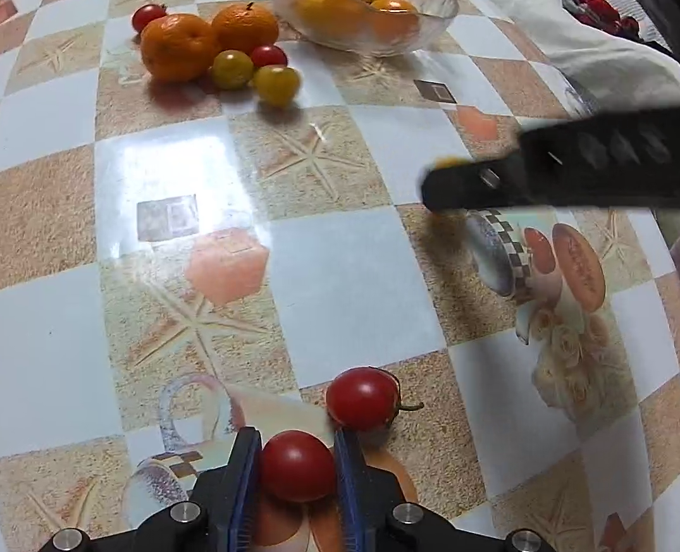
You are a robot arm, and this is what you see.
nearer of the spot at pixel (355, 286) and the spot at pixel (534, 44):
spot at pixel (355, 286)
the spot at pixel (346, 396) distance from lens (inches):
4.6
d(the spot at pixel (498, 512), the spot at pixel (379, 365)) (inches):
3.2
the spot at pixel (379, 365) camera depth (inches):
5.6
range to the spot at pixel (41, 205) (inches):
5.1
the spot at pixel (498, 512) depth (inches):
5.1
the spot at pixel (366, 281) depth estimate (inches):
6.1
